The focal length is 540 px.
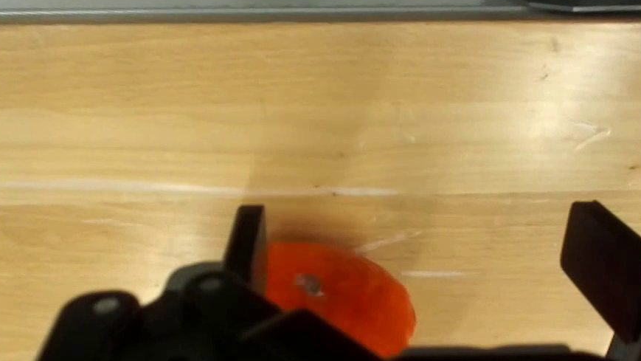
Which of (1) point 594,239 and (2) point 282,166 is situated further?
(2) point 282,166

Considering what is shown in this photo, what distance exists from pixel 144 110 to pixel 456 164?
0.428ft

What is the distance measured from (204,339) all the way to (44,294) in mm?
188

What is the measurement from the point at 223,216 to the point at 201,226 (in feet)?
0.04

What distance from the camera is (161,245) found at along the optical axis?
9.72 inches

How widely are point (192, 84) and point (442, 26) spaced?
3.85 inches

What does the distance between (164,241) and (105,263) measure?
0.03m

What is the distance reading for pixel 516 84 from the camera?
21.7 centimetres

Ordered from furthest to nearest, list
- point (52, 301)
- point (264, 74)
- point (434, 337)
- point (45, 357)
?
point (434, 337), point (52, 301), point (264, 74), point (45, 357)

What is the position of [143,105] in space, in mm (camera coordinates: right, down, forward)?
(-69, -29, 216)

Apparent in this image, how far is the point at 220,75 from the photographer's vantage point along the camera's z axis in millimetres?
212

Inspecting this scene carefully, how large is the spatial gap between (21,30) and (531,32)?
18.9 centimetres

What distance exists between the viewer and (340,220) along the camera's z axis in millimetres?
244

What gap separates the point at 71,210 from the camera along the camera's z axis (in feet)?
0.78

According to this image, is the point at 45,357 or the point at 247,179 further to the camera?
the point at 247,179

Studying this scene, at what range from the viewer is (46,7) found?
0.25m

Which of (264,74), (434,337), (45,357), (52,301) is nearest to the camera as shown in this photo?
(45,357)

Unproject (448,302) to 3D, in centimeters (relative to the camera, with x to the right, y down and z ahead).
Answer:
(6.5, 6.2, 26.9)

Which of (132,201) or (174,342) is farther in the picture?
(132,201)

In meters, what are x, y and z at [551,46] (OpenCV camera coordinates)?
(0.089, -0.052, 0.211)

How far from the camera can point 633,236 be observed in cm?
13.1

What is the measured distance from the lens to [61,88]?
212mm

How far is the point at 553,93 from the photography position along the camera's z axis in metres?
0.22
